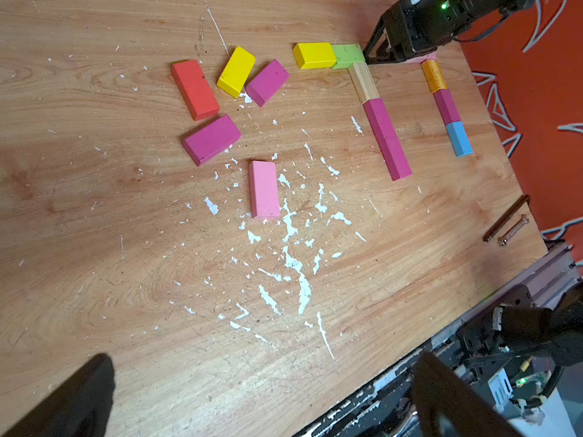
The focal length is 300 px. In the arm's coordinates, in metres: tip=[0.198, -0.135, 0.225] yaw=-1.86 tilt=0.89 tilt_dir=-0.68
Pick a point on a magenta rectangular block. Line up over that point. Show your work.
Magenta rectangular block: pixel (218, 135)
Spot straight below the gripper: (166, 329)
Gap right in the picture ~ 0.034 m
Gap up in the picture ~ 0.184 m
Picture right, in the arm's axes = (cos(yaw), sin(yaw)) = (cos(-1.86), sin(-1.86)) = (-0.285, -0.958)
Picture up, in the arm's axes = (-sin(yaw), cos(yaw)) = (0.958, -0.285)
Move = gap right * picture right + gap up * picture up = 0.034 * (-0.285, -0.958) + 0.184 * (0.958, -0.285) = (0.167, -0.085) m
Goal = tip + move = (0.198, -0.135) + (0.167, -0.085) = (0.365, -0.220) m
Length of the move = sqrt(0.167**2 + (-0.085)**2) = 0.187 m
Lined up already (within 0.02 m)? 0.187 >= 0.02, so no
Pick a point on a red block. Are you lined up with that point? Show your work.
Red block: pixel (188, 75)
Spot straight below the gripper: (166, 329)
Gap right in the picture ~ -0.004 m
Gap up in the picture ~ 0.244 m
Picture right, in the arm's axes = (cos(yaw), sin(yaw)) = (cos(-1.86), sin(-1.86)) = (-0.285, -0.958)
Picture up, in the arm's axes = (-sin(yaw), cos(yaw)) = (0.958, -0.285)
Move = gap right * picture right + gap up * picture up = -0.004 * (-0.285, -0.958) + 0.244 * (0.958, -0.285) = (0.235, -0.066) m
Goal = tip + move = (0.198, -0.135) + (0.235, -0.066) = (0.433, -0.201) m
Length of the move = sqrt(0.235**2 + (-0.066)**2) = 0.244 m
Lined up (within 0.02 m)? 0.244 >= 0.02, so no
